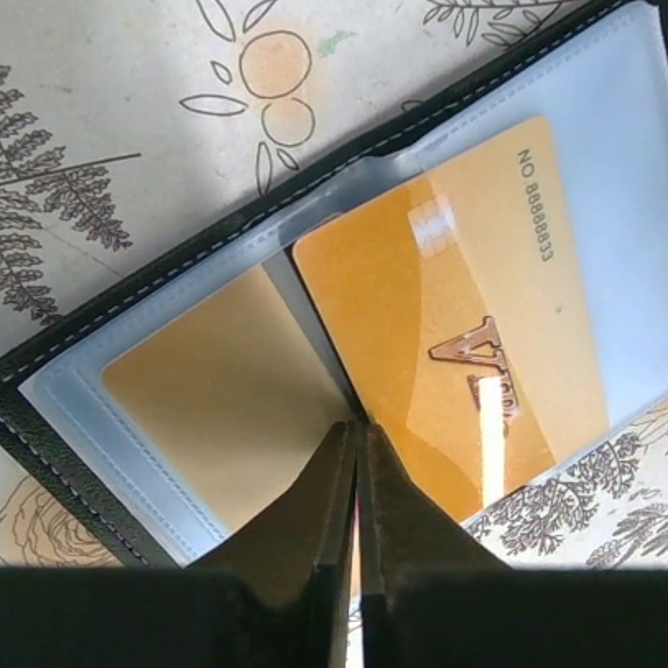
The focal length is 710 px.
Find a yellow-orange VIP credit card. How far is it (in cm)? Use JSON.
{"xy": [440, 272], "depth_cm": 13.8}
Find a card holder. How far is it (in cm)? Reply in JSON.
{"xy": [599, 76], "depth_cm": 13.9}
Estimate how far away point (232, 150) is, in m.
0.12
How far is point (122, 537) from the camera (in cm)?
14.2
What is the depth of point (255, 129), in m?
0.12
